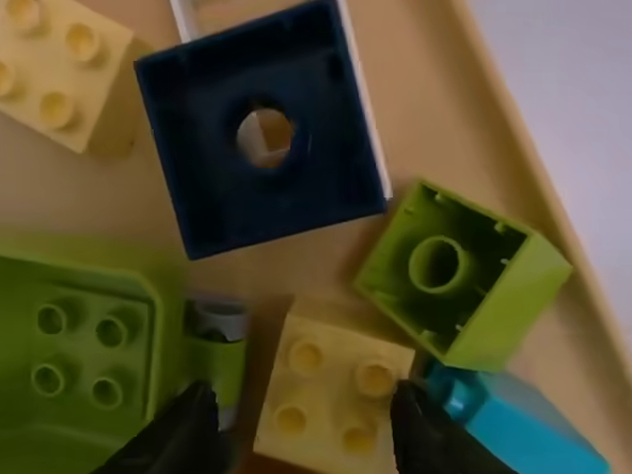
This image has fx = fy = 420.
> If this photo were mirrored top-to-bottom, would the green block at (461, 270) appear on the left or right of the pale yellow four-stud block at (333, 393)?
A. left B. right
B. right
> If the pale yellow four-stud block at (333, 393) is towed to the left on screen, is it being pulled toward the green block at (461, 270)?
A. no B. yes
A. no
